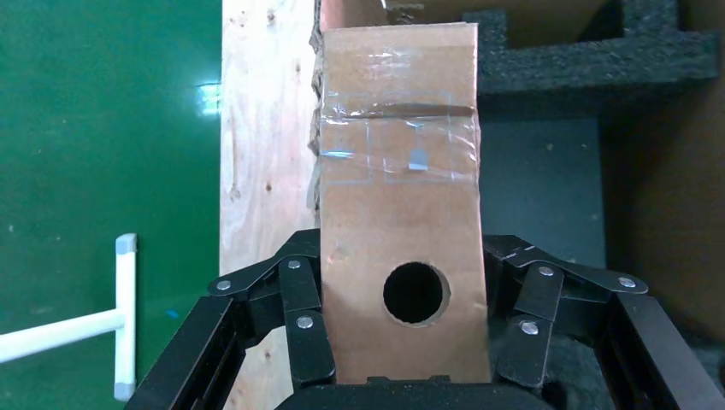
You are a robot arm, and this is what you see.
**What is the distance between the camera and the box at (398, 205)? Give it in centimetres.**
about 12.3 cm

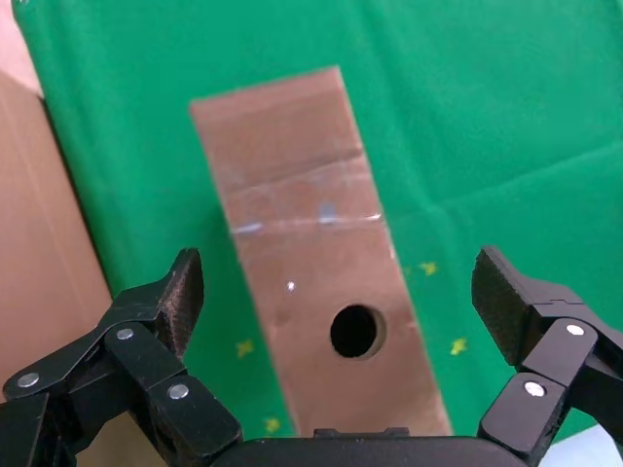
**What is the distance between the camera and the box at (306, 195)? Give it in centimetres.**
about 14.1 cm

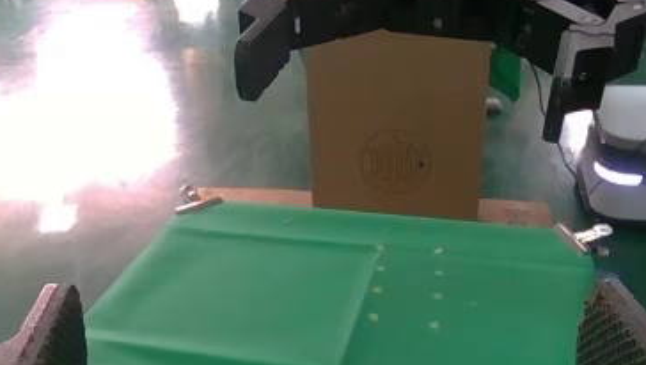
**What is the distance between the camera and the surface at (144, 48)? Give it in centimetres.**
about 345.5 cm

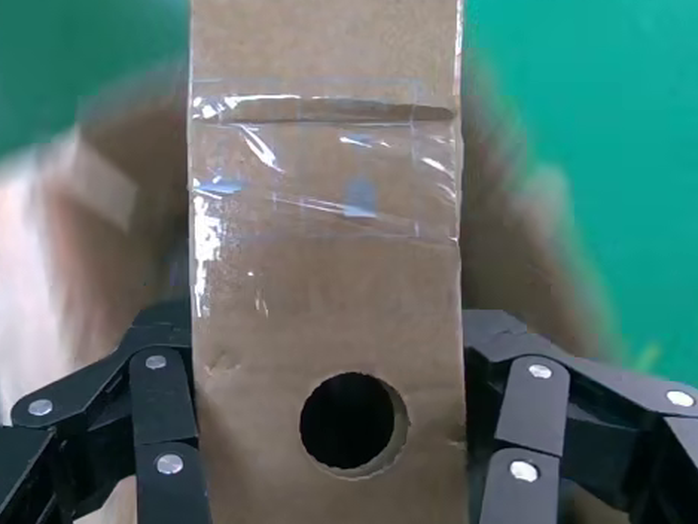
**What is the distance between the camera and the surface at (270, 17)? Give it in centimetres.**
about 12.6 cm

